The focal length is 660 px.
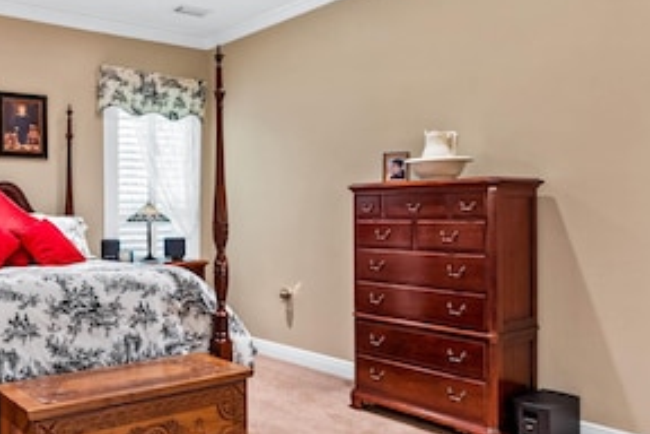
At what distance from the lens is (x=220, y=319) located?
3.32 m

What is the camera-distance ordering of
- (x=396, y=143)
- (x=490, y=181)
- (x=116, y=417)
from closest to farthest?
(x=116, y=417) < (x=490, y=181) < (x=396, y=143)

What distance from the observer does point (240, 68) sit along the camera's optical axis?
5708 millimetres

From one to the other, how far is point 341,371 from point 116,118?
2660 mm

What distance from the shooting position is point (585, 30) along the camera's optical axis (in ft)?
12.2

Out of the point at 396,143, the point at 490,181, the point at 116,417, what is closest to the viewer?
the point at 116,417

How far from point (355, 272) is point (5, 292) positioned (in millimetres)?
2092

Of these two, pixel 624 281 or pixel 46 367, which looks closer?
pixel 46 367

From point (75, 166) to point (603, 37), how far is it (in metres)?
3.61

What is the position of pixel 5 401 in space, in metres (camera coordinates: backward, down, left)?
(-2.43, 0.74, 1.26)

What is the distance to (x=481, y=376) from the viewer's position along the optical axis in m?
3.61

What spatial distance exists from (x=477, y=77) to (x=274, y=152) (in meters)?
1.81

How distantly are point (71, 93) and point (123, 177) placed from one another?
82 cm

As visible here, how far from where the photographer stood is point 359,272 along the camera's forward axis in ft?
13.6

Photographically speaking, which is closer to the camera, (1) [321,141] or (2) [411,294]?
(2) [411,294]

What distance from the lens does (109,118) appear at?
5187mm

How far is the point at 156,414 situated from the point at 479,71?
8.93 feet

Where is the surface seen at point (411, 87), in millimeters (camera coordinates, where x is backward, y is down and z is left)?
(-4455, -837, -511)

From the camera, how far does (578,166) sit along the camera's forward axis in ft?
12.3

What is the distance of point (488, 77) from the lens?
4.09 metres

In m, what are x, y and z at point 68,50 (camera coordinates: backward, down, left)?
(-4.94, -1.33, 2.04)

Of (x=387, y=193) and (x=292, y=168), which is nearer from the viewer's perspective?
(x=387, y=193)

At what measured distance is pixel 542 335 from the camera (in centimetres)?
390
